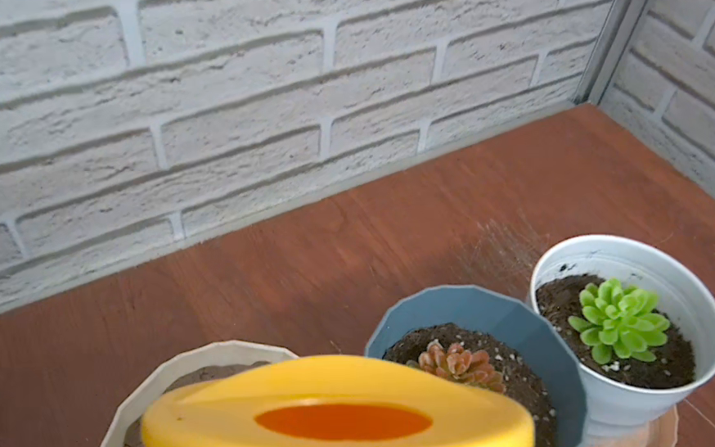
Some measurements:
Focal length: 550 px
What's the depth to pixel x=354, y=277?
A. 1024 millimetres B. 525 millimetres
B
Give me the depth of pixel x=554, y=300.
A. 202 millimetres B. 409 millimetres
B
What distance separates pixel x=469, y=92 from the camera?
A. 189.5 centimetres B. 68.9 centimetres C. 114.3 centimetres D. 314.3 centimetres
B
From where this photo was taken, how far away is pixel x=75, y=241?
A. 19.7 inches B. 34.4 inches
A
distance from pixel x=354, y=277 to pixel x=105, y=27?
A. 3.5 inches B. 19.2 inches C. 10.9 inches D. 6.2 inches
C
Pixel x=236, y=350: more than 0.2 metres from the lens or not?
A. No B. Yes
B
